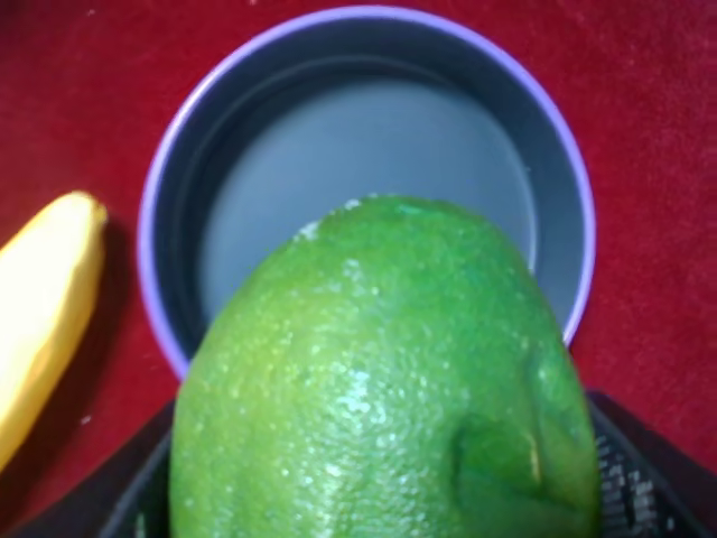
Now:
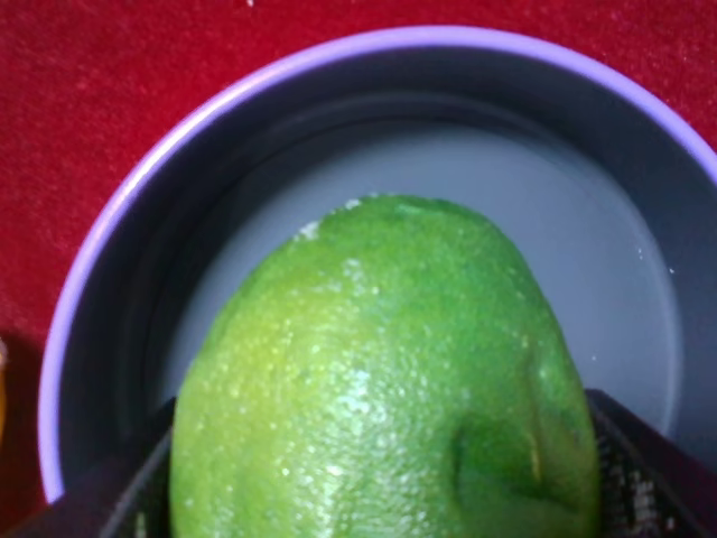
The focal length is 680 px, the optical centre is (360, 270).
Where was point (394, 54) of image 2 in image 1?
[340, 27]
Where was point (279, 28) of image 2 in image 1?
[267, 19]
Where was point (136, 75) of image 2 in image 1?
[176, 51]
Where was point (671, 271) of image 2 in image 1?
[528, 169]
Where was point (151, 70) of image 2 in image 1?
[186, 47]
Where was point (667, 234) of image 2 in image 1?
[522, 144]
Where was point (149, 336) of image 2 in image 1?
[191, 217]
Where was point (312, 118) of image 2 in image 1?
[291, 75]
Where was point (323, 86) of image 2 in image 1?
[297, 50]
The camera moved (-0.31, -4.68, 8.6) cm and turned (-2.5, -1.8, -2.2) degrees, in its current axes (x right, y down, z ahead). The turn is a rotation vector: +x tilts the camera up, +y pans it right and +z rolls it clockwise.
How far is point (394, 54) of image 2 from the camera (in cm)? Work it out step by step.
Match in image 1: (340, 27)
Lens distortion: small
Corrected for the turn = (340, 27) rotated by (2.5, 1.8, 2.2) degrees = (371, -7)
Shift in y = -7 - 54 = -61 px
Pixels from centre = -7 - 270 = -277 px
Depth = (focal length · move down - pixels from centre · move ahead) / shift = (680 · (-4.68) - (-277) · 8.6) / (-61) = (-3182.4 - (-2382.2)) / (-61) = -800.2 / (-61) = 13.1 cm
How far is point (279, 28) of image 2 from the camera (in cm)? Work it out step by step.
Match in image 1: (267, 19)
Lens distortion: small
Corrected for the turn = (267, 19) rotated by (2.5, 1.8, 2.2) degrees = (298, -17)
Shift in y = -17 - 28 = -45 px
Pixels from centre = -17 - 270 = -287 px
Depth = (focal length · move down - pixels from centre · move ahead) / shift = (680 · (-4.68) - (-287) · 8.6) / (-45) = (-3182.4 - (-2468.2)) / (-45) = -714.2 / (-45) = 15.9 cm
